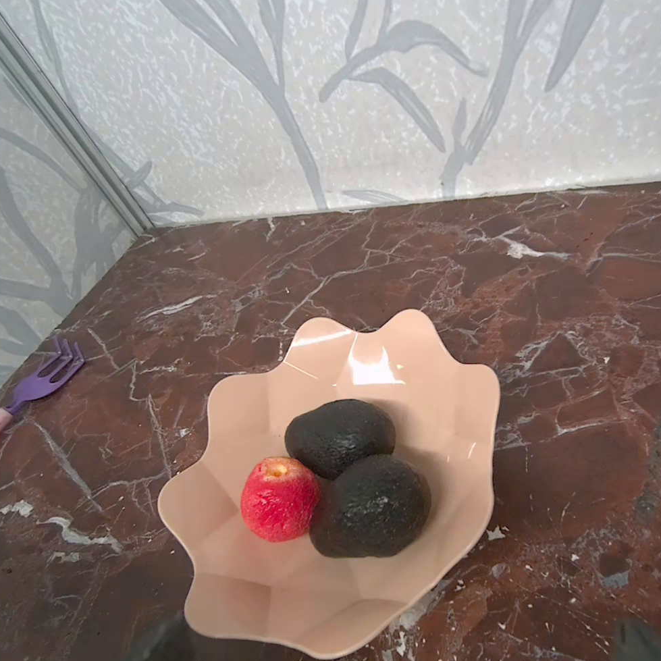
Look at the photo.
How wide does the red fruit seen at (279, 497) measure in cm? 5.1 cm
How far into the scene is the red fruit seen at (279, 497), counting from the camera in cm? 31.5 cm
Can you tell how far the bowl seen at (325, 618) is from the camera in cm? 27.8 cm
